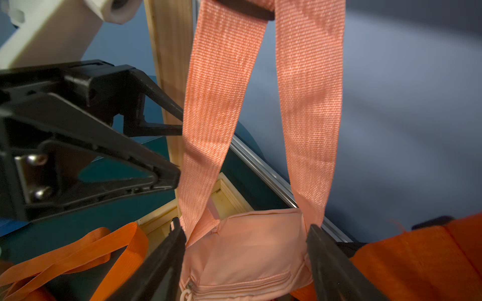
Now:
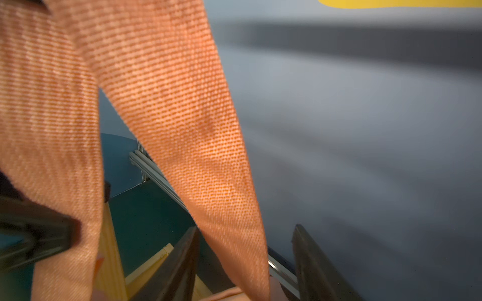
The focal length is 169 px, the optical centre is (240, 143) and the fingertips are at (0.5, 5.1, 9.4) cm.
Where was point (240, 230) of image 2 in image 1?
[318, 161]
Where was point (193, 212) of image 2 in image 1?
[289, 146]
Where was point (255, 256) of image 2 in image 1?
[322, 179]
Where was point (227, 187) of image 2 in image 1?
[319, 133]
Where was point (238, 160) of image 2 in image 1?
[334, 118]
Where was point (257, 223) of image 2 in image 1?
[332, 158]
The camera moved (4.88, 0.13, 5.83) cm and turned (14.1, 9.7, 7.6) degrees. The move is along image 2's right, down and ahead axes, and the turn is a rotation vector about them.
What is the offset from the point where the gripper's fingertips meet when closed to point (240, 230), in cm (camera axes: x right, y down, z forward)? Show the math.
In image 1: (318, 161)
Lens distortion: small
With the camera's turn undone = (318, 161) rotated by (-14.1, -9.7, -7.6) degrees = (293, 194)
Shift in x = 293 - 240 = 53 px
Pixels from centre = 293 - 240 = 53 px
Depth = (focal length * move right - pixels from centre * move ahead) / shift = (169 * 4.88 - 53 * 5.83) / 53 = (824.72 - 308.99) / 53 = 515.73 / 53 = 9.7 cm
Right of the camera ≈ 0.0 cm
Down from the camera ≈ 4.7 cm
Offset = (right, down, depth) - fingertips = (0.0, 4.7, 9.7) - (0.5, 5.1, 9.4) = (-0.5, -0.4, 0.3) cm
Would closing now pinch that exact spot? yes
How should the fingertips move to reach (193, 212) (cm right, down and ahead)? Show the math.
In image 1: (289, 146)
Lens distortion: small
With the camera's turn undone = (289, 146) rotated by (-14.1, -9.7, -7.6) degrees = (263, 183)
Shift in x = 263 - 193 = 70 px
Pixels from centre = 263 - 240 = 23 px
Depth = (focal length * move right - pixels from centre * move ahead) / shift = (169 * 4.88 - 23 * 5.83) / 70 = (824.72 - 134.09) / 70 = 690.63 / 70 = 9.9 cm
Right of the camera ≈ -2.7 cm
Down from the camera ≈ 3.8 cm
Offset = (right, down, depth) - fingertips = (-2.7, 3.8, 9.9) - (0.5, 5.1, 9.4) = (-3.2, -1.3, 0.5) cm
Would closing now pinch that exact spot? maybe
